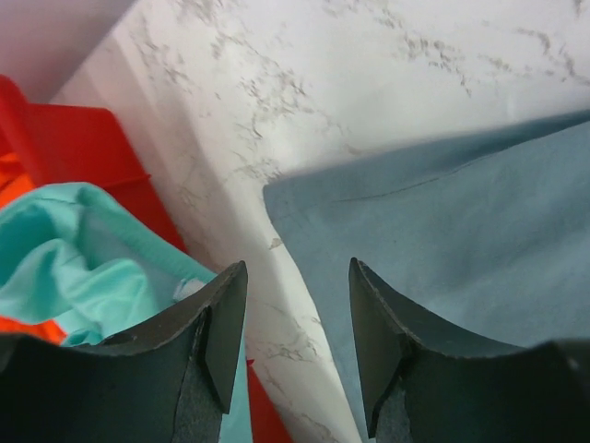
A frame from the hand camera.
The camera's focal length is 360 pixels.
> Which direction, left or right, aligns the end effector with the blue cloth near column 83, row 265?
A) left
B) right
A
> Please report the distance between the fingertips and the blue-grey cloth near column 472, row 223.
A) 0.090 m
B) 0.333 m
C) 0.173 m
A
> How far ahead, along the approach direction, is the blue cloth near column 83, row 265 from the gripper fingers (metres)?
0.008 m
